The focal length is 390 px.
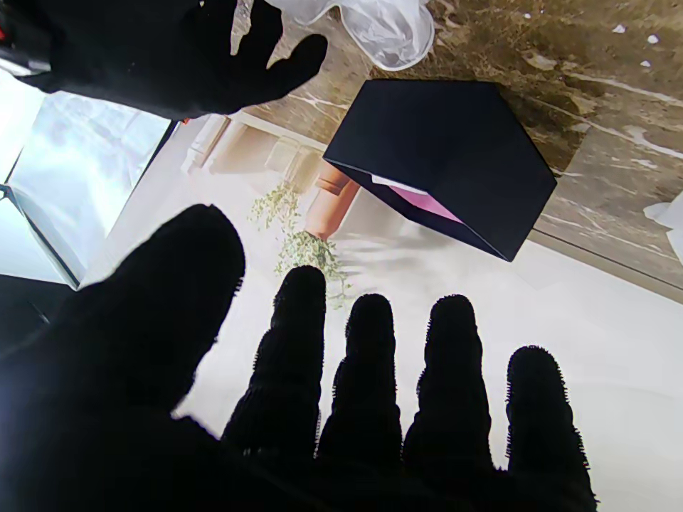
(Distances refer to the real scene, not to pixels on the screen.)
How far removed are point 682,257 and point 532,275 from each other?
0.29 m

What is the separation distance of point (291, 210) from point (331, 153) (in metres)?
0.49

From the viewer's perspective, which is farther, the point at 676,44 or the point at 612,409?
the point at 612,409

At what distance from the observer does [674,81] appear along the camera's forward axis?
160 mm

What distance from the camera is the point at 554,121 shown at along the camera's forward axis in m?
0.24

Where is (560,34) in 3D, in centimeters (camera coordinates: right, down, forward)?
(9.5, -9.6, 17.0)

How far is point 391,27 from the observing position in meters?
0.23

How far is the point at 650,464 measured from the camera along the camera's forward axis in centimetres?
43.3

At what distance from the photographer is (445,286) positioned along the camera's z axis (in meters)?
0.60

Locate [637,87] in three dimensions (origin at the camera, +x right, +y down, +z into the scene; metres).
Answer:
(0.133, -0.076, 0.175)

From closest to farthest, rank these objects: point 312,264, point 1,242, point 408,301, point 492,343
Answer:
point 492,343
point 408,301
point 312,264
point 1,242

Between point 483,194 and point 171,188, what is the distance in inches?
36.89

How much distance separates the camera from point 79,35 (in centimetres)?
17.2

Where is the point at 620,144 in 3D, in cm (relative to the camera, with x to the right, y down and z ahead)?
(15.9, -6.3, 22.2)

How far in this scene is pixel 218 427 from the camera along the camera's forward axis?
75.7 centimetres

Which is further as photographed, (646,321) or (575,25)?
(646,321)

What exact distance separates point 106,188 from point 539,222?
1.83 metres

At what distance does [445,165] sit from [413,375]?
0.44m

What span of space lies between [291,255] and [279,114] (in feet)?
0.87

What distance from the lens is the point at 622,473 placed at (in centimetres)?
44.3

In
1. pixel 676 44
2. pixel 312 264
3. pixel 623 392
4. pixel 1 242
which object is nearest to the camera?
pixel 676 44

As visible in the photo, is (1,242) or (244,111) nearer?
(244,111)

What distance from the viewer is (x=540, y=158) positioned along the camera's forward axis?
0.29 meters
